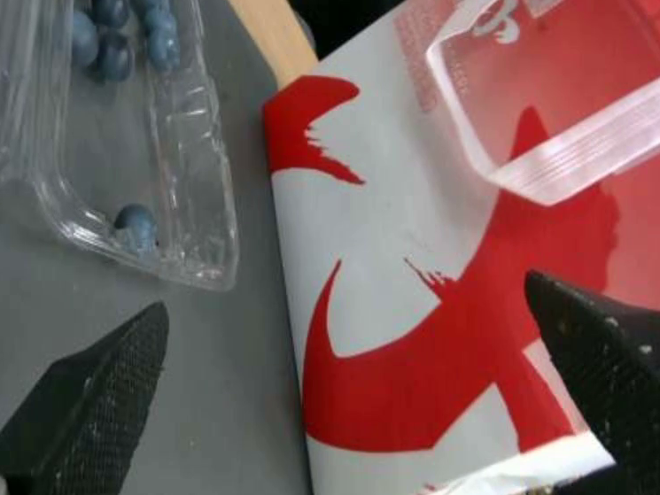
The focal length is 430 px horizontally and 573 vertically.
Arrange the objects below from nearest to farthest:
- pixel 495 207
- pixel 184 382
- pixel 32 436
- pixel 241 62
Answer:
pixel 32 436
pixel 184 382
pixel 495 207
pixel 241 62

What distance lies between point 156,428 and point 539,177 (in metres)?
0.197

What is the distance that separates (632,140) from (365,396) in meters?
0.174

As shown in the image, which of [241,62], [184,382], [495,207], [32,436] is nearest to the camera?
[32,436]

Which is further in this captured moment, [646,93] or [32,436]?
[646,93]

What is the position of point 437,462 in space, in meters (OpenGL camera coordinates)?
(0.060, -0.091, -0.245)

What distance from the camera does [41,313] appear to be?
0.480 feet

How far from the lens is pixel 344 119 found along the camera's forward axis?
0.354m

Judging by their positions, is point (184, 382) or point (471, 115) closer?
point (184, 382)

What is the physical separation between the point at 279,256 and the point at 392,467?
0.155 meters

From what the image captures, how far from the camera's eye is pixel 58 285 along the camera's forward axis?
0.514 ft

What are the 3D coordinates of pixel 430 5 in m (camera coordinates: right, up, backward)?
(0.081, 0.147, -0.359)

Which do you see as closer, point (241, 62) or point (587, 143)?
point (587, 143)

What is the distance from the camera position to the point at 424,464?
0.247m

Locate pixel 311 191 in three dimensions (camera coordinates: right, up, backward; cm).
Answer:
(-1.5, 3.3, -34.3)

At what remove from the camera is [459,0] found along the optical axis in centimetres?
34.4

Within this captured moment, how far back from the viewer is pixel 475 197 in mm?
272

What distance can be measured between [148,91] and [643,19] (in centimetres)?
28.2

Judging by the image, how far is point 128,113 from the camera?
23.0cm

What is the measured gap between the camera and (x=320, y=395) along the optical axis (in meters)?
0.289

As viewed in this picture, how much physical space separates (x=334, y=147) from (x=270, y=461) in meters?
0.187

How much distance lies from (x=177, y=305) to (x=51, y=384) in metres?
0.138

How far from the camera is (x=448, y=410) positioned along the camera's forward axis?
0.249 meters
